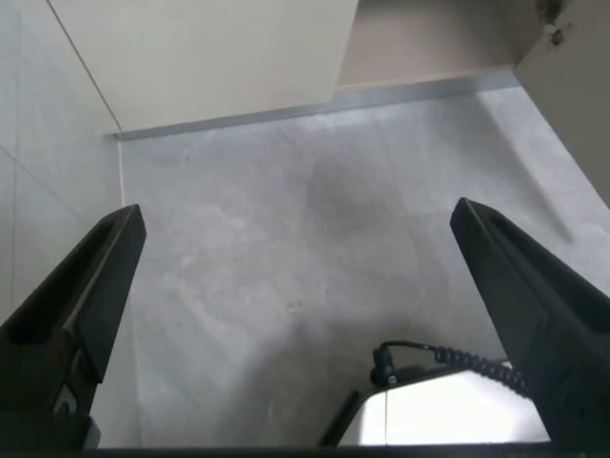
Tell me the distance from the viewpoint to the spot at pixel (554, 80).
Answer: Looks like 76.3 cm.
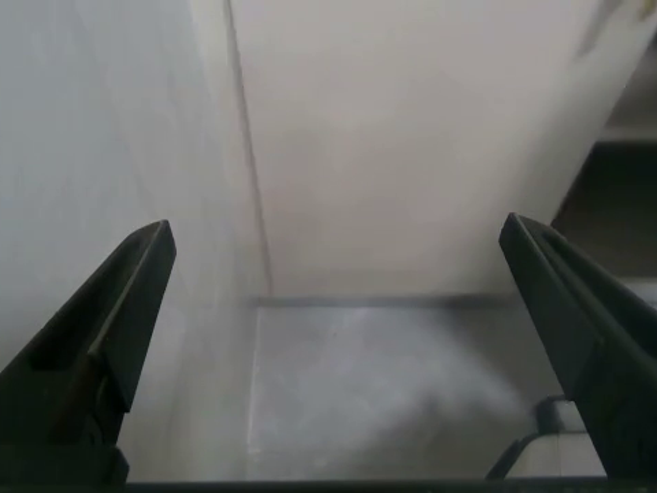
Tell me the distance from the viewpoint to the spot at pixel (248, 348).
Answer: Looks like 67.7 cm.
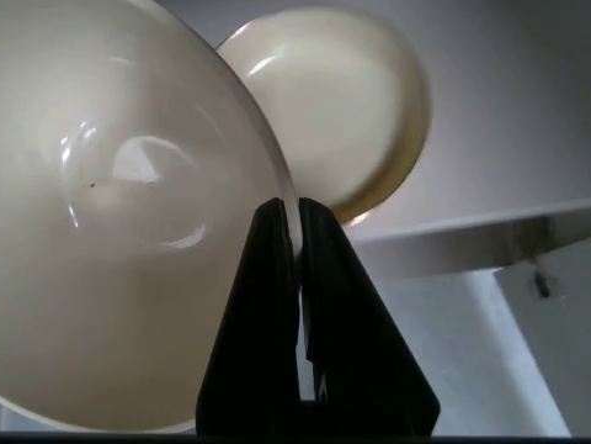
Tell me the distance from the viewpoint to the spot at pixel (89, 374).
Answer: Looks like 14.4 cm.
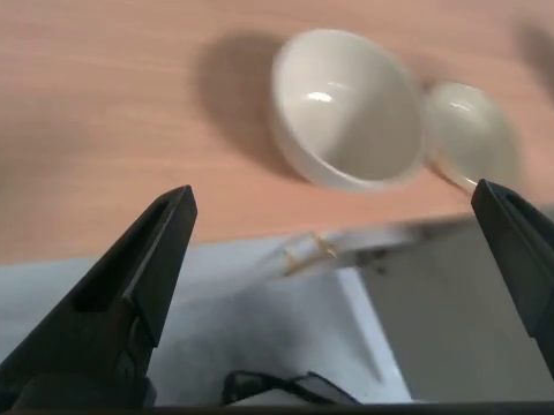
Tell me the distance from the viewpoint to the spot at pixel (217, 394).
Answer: Looks like 93.2 cm.
